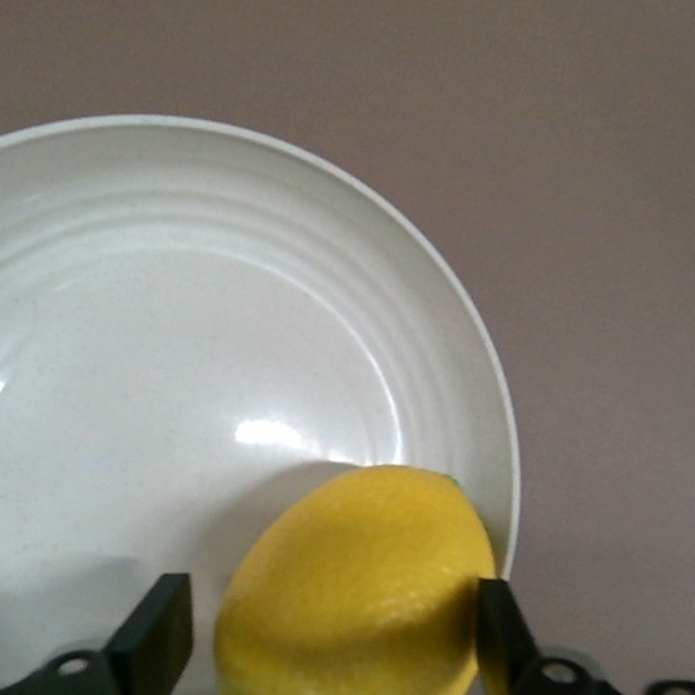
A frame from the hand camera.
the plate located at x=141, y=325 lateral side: left
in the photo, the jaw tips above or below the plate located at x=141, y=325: below
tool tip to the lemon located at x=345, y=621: 27 mm
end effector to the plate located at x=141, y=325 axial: 16 mm
